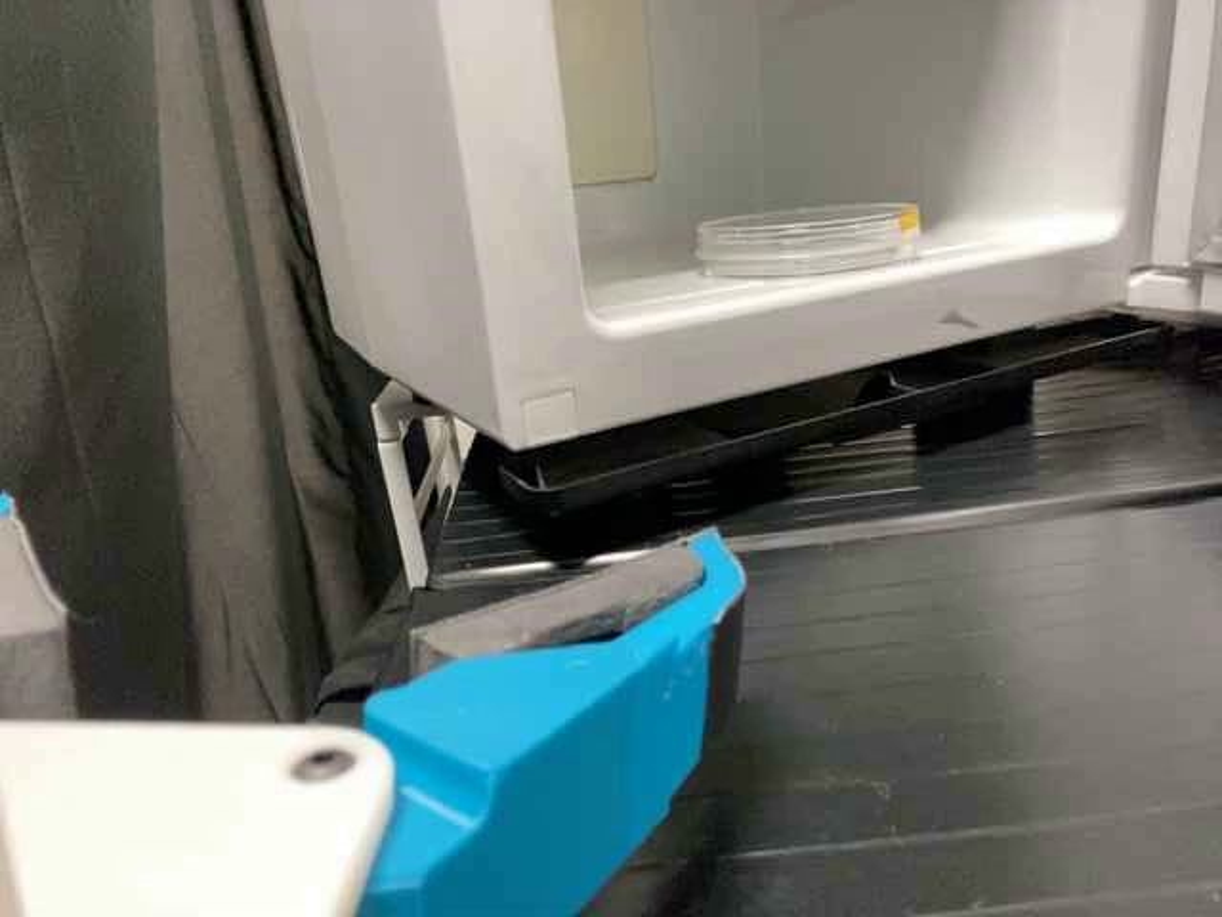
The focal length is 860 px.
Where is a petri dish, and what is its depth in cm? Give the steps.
Location: (842, 237)
Endpoints: (698, 254), (919, 227)
Size in the image = √((919 - 698)² + (254 - 227)²) = 223 px
True size ≈ 8.8 cm
Depth = focal length × true size / size in the image = 860 × 8.8 / 223 = 33.9 cm
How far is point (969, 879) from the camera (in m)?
0.15
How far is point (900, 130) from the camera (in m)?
0.48
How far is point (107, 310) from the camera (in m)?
0.63
